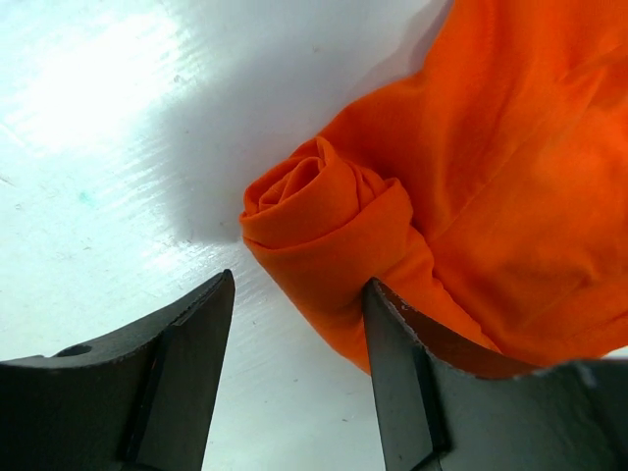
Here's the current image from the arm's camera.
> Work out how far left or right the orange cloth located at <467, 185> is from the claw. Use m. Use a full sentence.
The lateral offset of the orange cloth located at <467, 185> from the gripper fingertips is 0.066 m to the right.
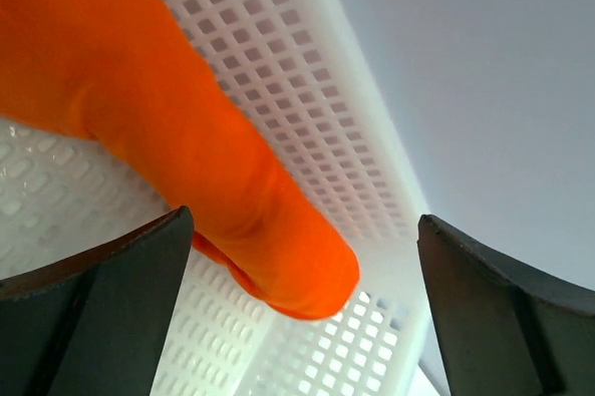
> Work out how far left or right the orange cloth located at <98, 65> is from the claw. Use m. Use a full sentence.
The lateral offset of the orange cloth located at <98, 65> from the gripper fingertips is 0.074 m to the left.
